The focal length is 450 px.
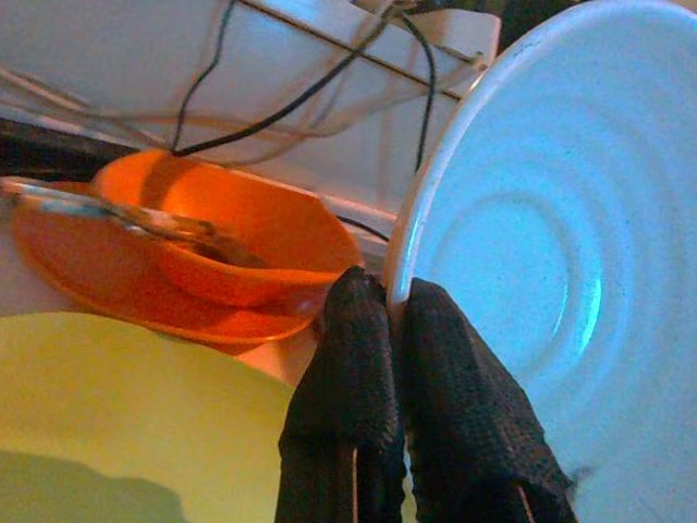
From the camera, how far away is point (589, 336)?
0.15 m

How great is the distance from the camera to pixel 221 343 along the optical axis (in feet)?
0.86

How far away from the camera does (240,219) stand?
0.39 meters

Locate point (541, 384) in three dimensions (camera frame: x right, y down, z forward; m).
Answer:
(0.063, 0.039, 0.148)

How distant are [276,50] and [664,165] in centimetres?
37.5

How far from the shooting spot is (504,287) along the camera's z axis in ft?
0.46

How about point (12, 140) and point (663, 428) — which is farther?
point (12, 140)

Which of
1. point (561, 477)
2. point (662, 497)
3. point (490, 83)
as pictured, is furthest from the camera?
point (662, 497)

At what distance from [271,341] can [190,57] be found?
285 mm

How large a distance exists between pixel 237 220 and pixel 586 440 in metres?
0.31

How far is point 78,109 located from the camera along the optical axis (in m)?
0.41

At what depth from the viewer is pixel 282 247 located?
0.37 meters

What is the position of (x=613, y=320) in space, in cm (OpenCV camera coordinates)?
(9.2, 2.0, 15.6)

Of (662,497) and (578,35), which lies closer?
(578,35)

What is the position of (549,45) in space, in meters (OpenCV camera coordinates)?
(0.041, -0.045, 0.091)

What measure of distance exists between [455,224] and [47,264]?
22.8 centimetres

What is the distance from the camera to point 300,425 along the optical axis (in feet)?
0.22

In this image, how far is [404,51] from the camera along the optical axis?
459 millimetres

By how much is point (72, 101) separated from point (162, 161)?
130 millimetres

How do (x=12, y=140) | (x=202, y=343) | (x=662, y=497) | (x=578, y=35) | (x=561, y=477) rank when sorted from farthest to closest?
(x=12, y=140)
(x=202, y=343)
(x=662, y=497)
(x=578, y=35)
(x=561, y=477)

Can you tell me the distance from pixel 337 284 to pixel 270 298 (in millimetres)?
214

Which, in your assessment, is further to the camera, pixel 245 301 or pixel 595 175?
pixel 245 301

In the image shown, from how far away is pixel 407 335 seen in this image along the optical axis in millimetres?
78
